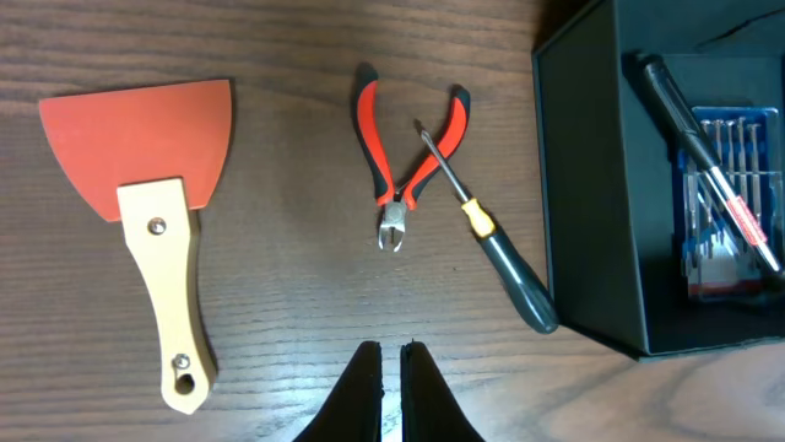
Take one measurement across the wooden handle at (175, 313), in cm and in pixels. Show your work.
Actual size: about 12.8 cm
Opposite edges: (152, 182), (193, 410)
Size in the image = sqrt((193 - 152)^2 + (410 - 182)^2) = 232 px
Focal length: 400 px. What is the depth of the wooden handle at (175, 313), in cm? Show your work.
Depth = focal length * actual size / size in the image = 400 * 12.8 / 232 = 22.1 cm
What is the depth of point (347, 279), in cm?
24.7
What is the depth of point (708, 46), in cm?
26.7
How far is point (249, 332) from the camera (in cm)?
23.7
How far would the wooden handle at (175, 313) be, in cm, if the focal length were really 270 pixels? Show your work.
Depth = focal length * actual size / size in the image = 270 * 12.8 / 232 = 14.9 cm
